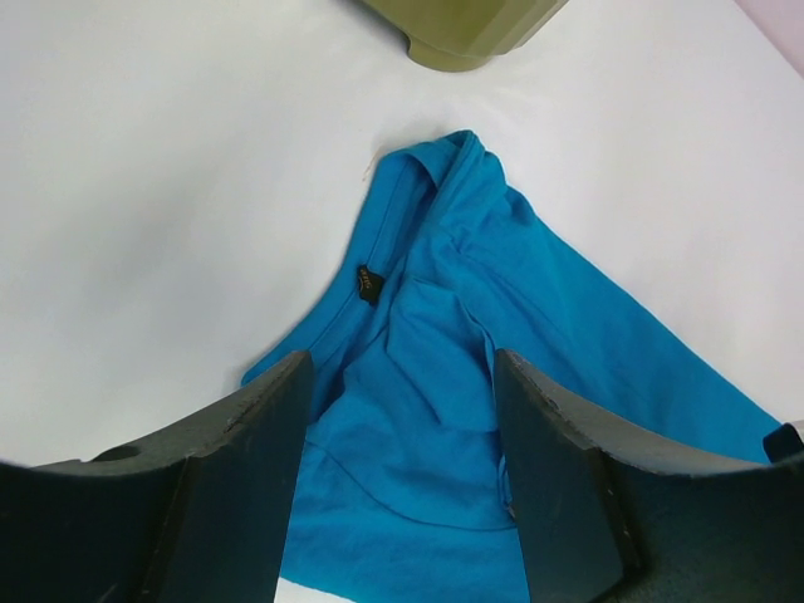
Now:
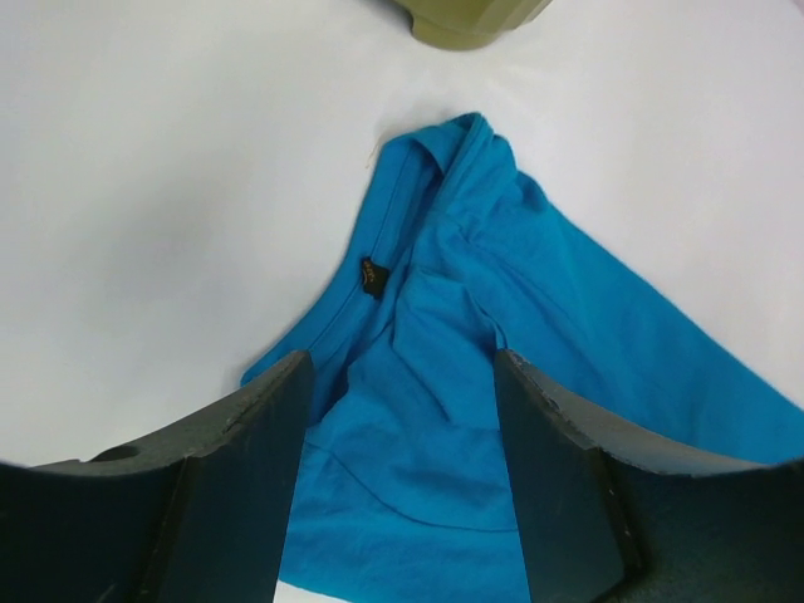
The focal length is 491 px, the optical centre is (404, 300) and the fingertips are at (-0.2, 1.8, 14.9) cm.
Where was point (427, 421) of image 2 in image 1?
[419, 423]
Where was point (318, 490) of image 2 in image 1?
[314, 487]
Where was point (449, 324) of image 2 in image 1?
[440, 330]
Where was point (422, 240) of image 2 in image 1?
[416, 250]
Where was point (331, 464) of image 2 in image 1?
[327, 461]
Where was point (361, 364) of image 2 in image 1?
[356, 367]
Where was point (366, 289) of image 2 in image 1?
[362, 295]
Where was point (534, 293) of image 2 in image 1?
[522, 302]
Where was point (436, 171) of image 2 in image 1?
[430, 185]
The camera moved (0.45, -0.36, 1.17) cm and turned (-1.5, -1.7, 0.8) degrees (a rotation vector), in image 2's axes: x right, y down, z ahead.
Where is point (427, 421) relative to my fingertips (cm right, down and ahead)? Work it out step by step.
Match in image 1: (419, 423)
Lens distortion: small
Without the rotation = (419, 423) rotated by (1.5, 1.7, -0.8) degrees = (435, 409)
Disparity in y = 409 - 421 = -12 px
Pixels from centre = 409 - 300 = 109 px
Depth = (focal length * move down - pixels from centre * move ahead) / disparity = (491 * (-0.36) - 109 * 1.17) / (-12) = (-176.76 - 127.53) / (-12) = -304.29 / (-12) = 25.4 cm
Right of the camera = (x - centre x) * depth / focal length = (427 - 404) * 25.4 / 491 = 1.2 cm
Down from the camera = (y - centre y) * depth / focal length = (421 - 300) * 25.4 / 491 = 6.3 cm
Offset = (right, down, depth) - fingertips = (1.2, 6.3, 25.4) - (-0.2, 1.8, 14.9) = (1.4, 4.5, 10.5) cm
If I closed now, would that point be between the fingertips? no
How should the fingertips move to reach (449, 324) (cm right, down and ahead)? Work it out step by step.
Match in image 1: (440, 330)
Lens distortion: small
Without the rotation = (440, 330) rotated by (1.5, 1.7, -0.8) degrees = (455, 317)
Disparity in y = 317 - 324 = -7 px, too small to triangulate
Depth ~ 25.1 cm
Right of the camera = (x - centre x) * depth / focal length = (449 - 404) * 25.1 / 491 = 2.3 cm
Down from the camera = (y - centre y) * depth / focal length = (324 - 300) * 25.1 / 491 = 1.2 cm
Offset = (right, down, depth) - fingertips = (2.3, 1.2, 25.1) - (-0.2, 1.8, 14.9) = (2.5, -0.6, 10.2) cm
If I closed now, would that point be between the fingertips? no
